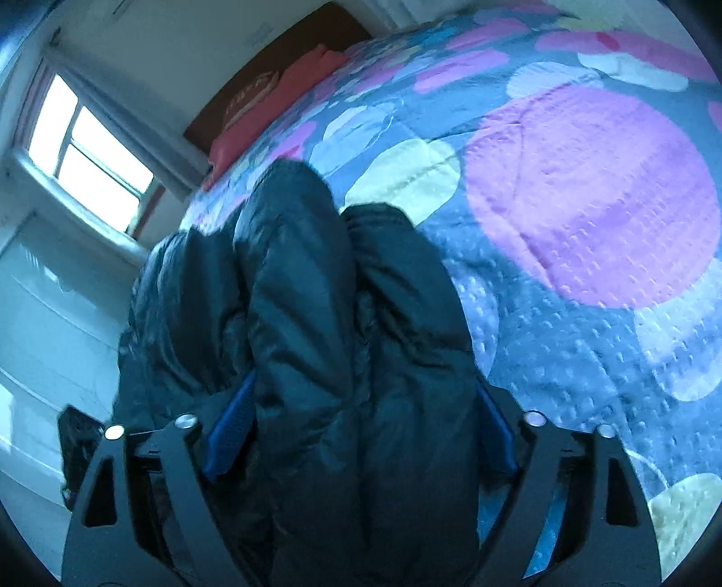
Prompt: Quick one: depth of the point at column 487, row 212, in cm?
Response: 13.0cm

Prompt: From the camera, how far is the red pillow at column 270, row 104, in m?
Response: 1.003m

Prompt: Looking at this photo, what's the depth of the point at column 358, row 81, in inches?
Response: 19.0in

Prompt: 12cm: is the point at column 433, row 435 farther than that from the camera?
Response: Nope

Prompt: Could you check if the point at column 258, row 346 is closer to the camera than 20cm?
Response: Yep

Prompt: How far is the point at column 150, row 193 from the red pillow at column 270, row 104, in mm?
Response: 1360mm

